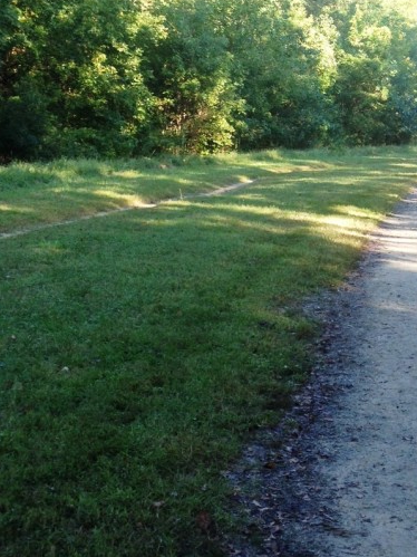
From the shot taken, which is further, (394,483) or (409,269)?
(409,269)

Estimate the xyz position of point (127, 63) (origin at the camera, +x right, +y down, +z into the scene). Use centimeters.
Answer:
(-250, -674, 2594)

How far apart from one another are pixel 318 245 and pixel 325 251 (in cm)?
55

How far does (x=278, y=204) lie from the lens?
16.8m

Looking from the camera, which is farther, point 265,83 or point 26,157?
point 265,83

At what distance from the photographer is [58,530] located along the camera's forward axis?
3833mm

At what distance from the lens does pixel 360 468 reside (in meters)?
4.67

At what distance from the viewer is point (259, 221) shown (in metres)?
14.2

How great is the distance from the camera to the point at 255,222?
45.9ft

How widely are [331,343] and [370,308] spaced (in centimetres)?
150

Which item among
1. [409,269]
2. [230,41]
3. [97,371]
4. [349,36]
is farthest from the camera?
[349,36]

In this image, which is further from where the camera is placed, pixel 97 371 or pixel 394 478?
pixel 97 371

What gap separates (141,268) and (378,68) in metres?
39.4

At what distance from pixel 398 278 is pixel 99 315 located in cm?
431

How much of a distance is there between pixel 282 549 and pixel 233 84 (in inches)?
1144

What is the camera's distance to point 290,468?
4711 mm

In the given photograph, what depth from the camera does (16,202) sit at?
1487cm

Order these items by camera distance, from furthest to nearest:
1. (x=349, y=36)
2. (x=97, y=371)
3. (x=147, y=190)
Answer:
(x=349, y=36)
(x=147, y=190)
(x=97, y=371)

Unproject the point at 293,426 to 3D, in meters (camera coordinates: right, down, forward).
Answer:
(0.56, 0.96, 5.30)

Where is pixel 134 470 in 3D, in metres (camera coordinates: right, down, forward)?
(-0.39, 1.02, 4.44)

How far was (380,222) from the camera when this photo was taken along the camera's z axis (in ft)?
51.6

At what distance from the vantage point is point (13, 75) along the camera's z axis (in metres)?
24.2

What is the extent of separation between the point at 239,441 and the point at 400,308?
161 inches
